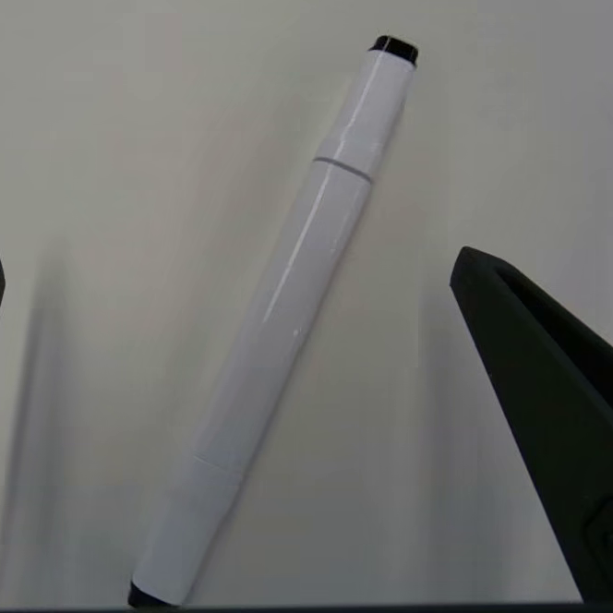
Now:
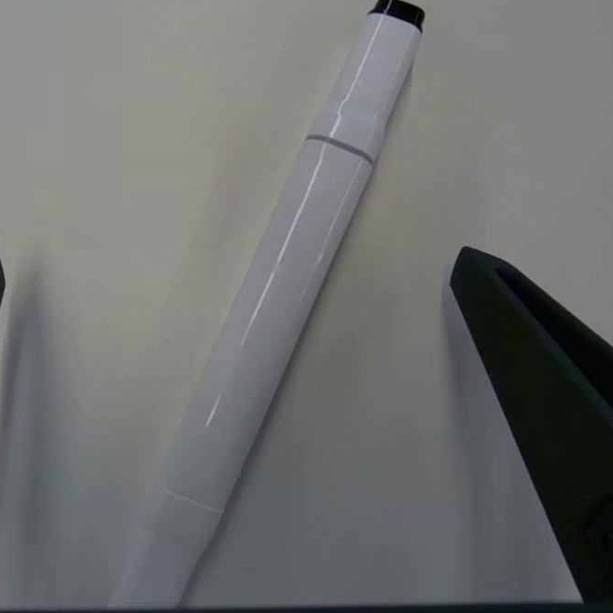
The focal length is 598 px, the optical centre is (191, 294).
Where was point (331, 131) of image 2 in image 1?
[336, 154]
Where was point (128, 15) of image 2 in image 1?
[154, 42]
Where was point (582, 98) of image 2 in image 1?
[551, 127]
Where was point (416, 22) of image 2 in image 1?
[411, 59]
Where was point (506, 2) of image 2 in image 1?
[487, 41]
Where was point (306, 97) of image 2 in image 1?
[313, 120]
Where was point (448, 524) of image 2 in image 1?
[431, 495]
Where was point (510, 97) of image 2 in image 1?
[490, 125]
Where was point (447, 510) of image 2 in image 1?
[431, 482]
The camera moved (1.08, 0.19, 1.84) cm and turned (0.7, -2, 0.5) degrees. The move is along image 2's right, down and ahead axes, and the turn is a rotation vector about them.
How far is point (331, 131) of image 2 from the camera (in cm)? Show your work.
In image 1: (336, 154)
Lens distortion: small
Without the rotation = (336, 154) rotated by (-0.7, 2, -0.5) degrees = (357, 159)
Disparity in y = 159 − 131 = 28 px
Pixels from centre = 159 − 294 = -135 px
Depth = (focal length × move down − pixels from centre × move ahead) / disparity = (598 × 0.19 − (-135) × 1.84) / 28 = (113.62 − (-248.4)) / 28 = 362.02 / 28 = 12.9 cm
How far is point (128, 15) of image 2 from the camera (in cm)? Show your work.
In image 1: (154, 42)
Lens distortion: small
Without the rotation = (154, 42) rotated by (-0.7, 2, -0.5) degrees = (173, 51)
Disparity in x = 173 − 128 = 45 px
Pixels from centre = 173 − 191 = -18 px
Depth = (focal length × move right − pixels from centre × move ahead) / disparity = (598 × 1.08 − (-18) × 1.84) / 45 = (645.84 − (-33.12)) / 45 = 678.96 / 45 = 15.1 cm
